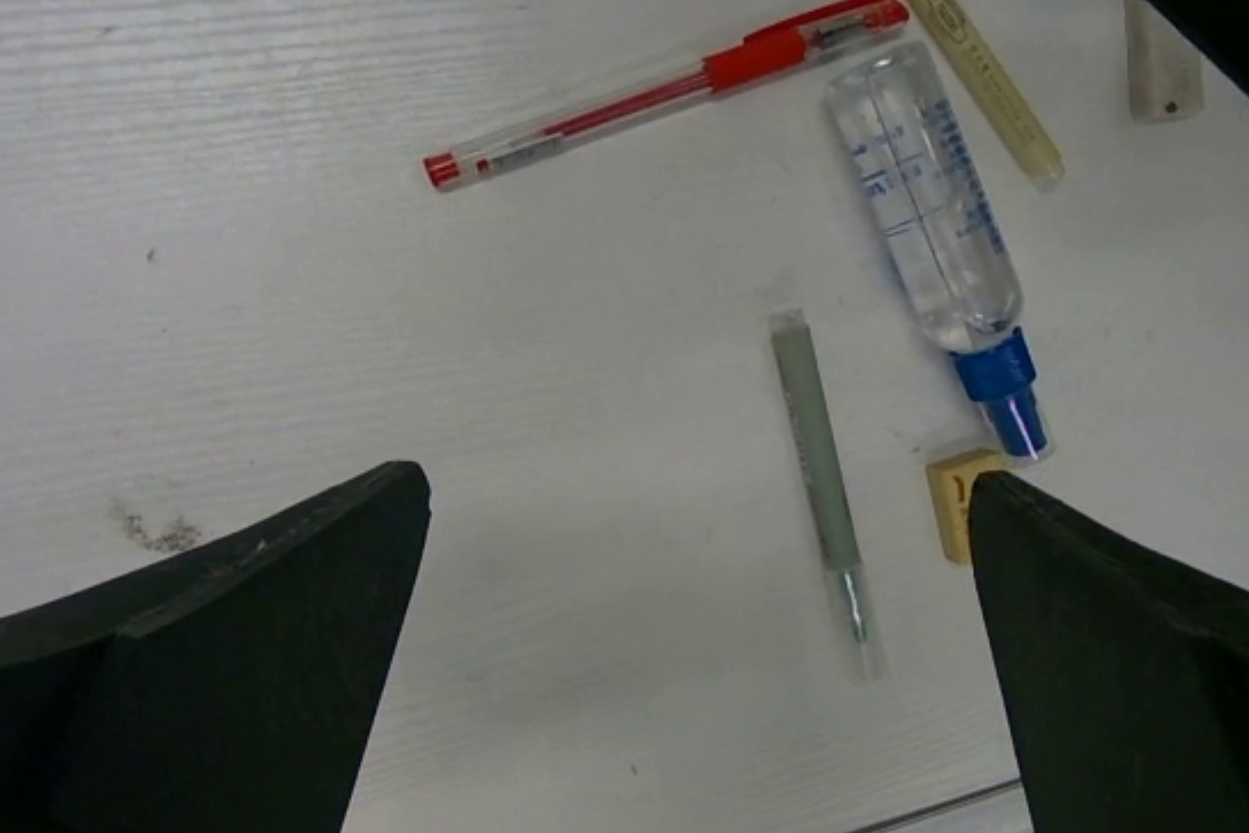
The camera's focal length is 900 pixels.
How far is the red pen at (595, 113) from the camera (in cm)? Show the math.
Actual span ≈ 14.8 cm
Edge pixels: (427, 172), (903, 6)
Span in pixels = √((903 - 427)² + (172 - 6)²) = 504 px
Depth = focal length · actual span / span in pixels = 900 · 14.8 / 504 = 26.4 cm
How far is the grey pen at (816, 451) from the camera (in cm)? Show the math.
Actual span ≈ 11.8 cm
Edge pixels: (786, 315), (867, 673)
Span in pixels = √((867 - 786)² + (673 - 315)²) = 367 px
Depth = focal length · actual span / span in pixels = 900 · 11.8 / 367 = 28.9 cm
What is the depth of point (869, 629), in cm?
28.8
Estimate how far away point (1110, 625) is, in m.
0.095
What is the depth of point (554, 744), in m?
0.264
